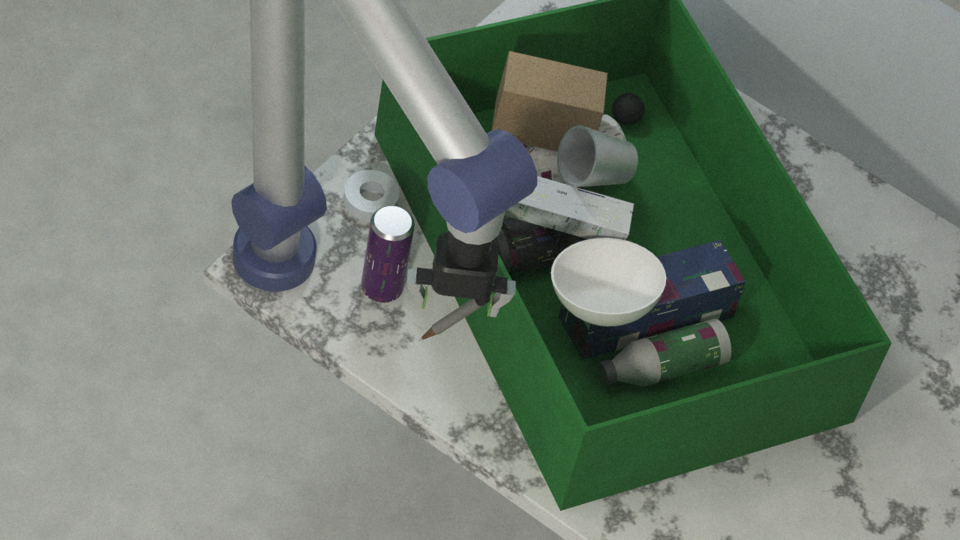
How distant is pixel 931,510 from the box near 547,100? 0.68 meters
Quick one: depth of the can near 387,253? 2.73 meters
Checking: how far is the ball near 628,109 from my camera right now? 3.00 meters
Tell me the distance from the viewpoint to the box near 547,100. 2.81 meters
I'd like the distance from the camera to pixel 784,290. 2.87 meters
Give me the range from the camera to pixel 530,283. 2.85 meters
